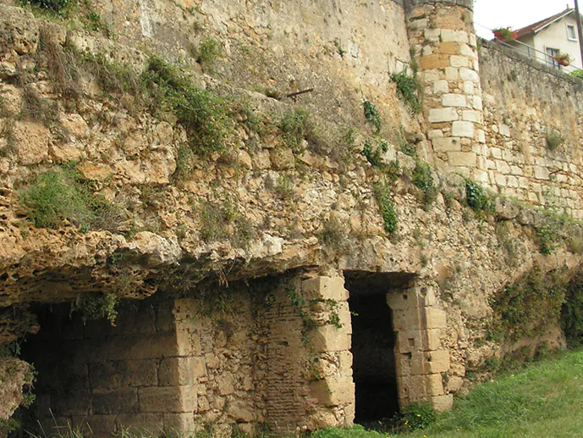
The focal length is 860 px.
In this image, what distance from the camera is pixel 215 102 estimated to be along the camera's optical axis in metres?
8.07

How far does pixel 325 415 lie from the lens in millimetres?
9048

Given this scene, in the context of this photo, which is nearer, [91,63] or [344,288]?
[91,63]

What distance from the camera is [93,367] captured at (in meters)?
8.90

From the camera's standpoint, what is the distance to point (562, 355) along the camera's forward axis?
544 inches

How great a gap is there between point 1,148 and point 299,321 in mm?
4188

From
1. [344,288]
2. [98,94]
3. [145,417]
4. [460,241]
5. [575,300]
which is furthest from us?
[575,300]

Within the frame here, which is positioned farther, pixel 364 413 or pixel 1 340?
pixel 364 413

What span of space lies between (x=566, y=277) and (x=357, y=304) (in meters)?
3.65

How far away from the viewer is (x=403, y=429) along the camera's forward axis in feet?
34.6

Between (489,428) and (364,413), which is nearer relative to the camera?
(489,428)

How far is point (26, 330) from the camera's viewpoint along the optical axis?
7681 millimetres

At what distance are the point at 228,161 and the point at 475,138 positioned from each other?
35.1 feet

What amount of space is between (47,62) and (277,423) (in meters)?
4.66

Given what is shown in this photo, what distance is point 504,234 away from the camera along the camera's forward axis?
503 inches

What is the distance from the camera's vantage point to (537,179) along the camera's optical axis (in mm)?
20383

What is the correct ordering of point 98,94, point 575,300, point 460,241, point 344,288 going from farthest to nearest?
point 575,300, point 460,241, point 344,288, point 98,94

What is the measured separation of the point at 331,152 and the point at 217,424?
325 centimetres

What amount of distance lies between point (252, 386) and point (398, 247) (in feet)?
8.39

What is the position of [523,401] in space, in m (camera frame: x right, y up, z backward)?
(2.81, -2.21, -10.76)

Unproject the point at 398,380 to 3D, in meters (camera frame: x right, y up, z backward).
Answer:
(1.35, -2.03, -11.03)

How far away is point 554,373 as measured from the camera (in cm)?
1186

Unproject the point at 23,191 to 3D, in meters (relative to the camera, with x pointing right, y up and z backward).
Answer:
(-1.95, 0.20, -6.13)
